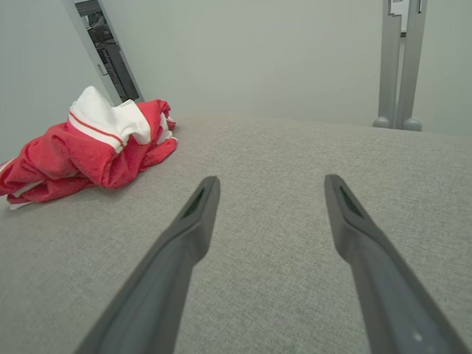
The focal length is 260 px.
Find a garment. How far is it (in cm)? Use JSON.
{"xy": [82, 148], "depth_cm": 29.5}
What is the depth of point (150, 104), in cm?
42.5
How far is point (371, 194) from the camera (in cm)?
23.8
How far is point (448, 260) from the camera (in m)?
0.173
